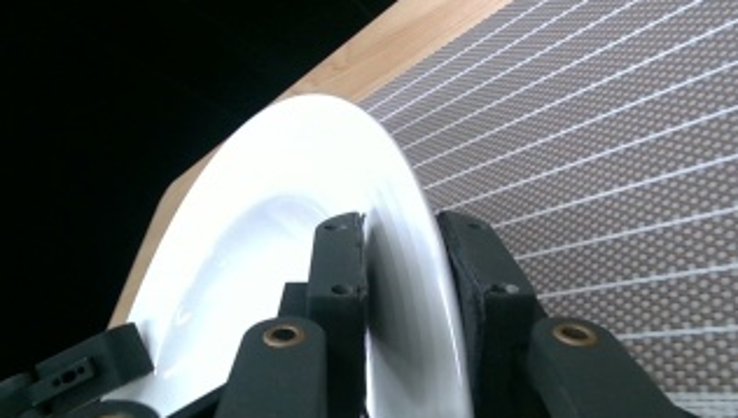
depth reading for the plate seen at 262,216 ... 18 cm
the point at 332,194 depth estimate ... 13 cm
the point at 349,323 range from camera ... 7 cm
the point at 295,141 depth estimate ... 16 cm
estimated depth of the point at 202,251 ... 21 cm
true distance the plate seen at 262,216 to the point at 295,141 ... 4 cm
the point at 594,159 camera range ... 14 cm
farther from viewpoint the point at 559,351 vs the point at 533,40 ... the point at 533,40
